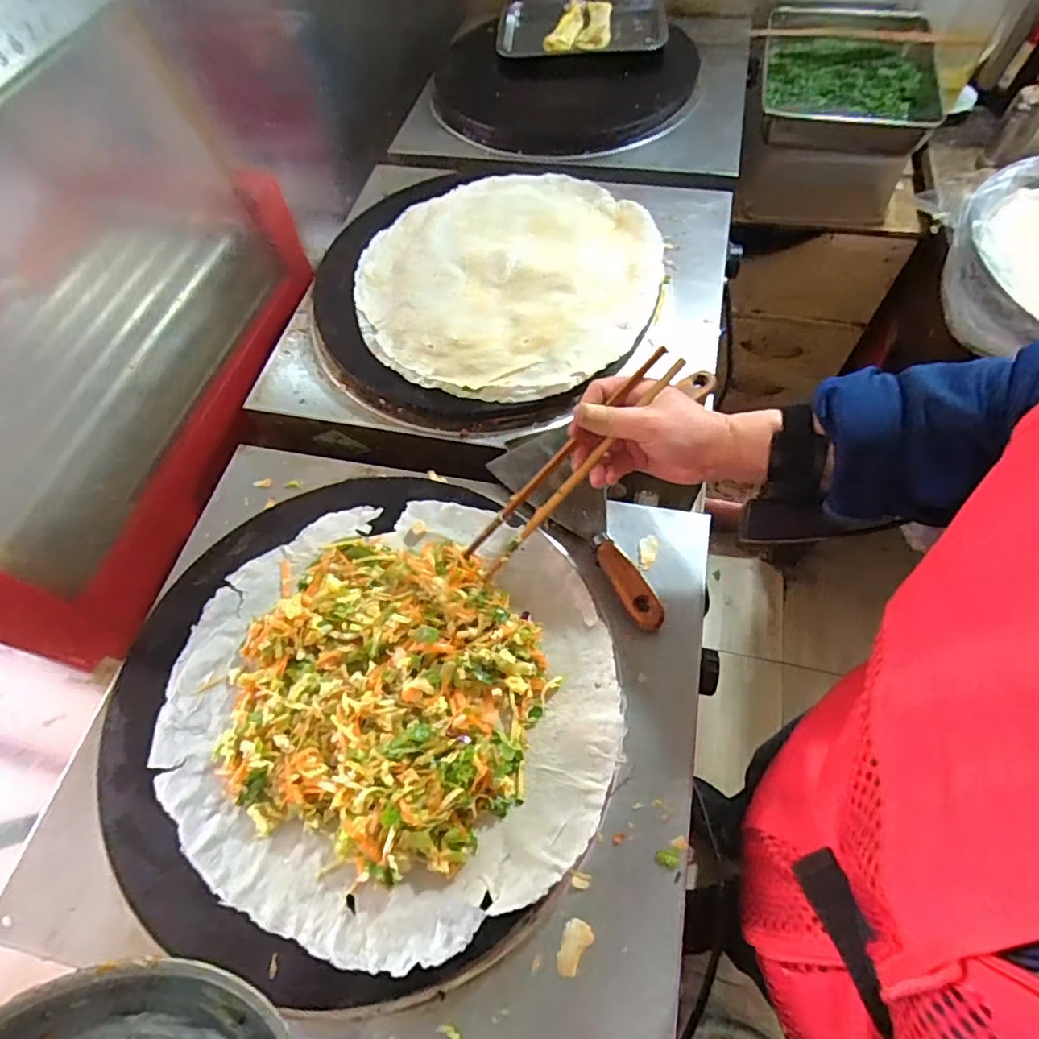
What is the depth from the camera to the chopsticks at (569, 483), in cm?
45.5
